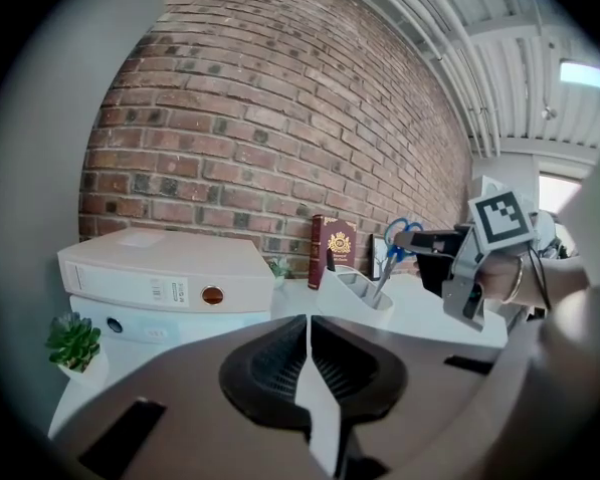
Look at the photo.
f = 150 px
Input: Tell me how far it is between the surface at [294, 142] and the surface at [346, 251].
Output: roughly 0.380 m
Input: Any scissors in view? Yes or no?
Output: yes
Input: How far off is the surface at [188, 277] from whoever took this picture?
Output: roughly 0.156 m
